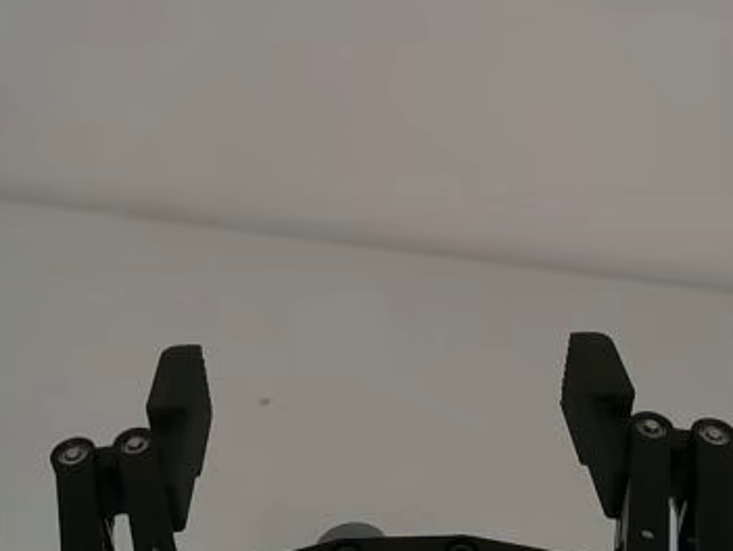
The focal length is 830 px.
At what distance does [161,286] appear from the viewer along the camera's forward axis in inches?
21.30

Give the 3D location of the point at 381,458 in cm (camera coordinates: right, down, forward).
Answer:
(0.7, 9.3, 41.8)

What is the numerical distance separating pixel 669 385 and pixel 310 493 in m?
0.21

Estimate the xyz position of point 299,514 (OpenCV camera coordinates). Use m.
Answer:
(-0.032, 0.114, 0.390)

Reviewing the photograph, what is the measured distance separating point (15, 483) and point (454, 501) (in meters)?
0.22

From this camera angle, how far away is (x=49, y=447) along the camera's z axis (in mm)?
427

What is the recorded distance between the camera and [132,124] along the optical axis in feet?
1.94

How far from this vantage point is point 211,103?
565mm

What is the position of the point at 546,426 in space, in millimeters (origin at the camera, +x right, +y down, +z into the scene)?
(94, 80, 434)

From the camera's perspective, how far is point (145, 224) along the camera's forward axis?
0.61 meters

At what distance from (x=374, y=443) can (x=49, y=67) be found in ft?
1.20

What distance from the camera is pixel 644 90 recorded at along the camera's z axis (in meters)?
0.51

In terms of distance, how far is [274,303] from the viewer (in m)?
0.52

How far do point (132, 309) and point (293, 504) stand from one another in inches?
7.48

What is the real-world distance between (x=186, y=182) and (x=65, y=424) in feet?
0.74

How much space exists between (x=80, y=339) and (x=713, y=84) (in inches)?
16.24

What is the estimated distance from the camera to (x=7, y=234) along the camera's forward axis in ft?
1.98

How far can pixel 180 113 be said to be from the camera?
57.5 cm
